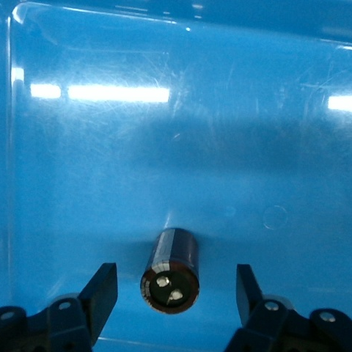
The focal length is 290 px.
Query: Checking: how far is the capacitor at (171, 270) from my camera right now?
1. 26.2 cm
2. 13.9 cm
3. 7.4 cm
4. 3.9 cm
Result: 2
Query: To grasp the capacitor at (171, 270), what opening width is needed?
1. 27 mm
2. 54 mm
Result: 1
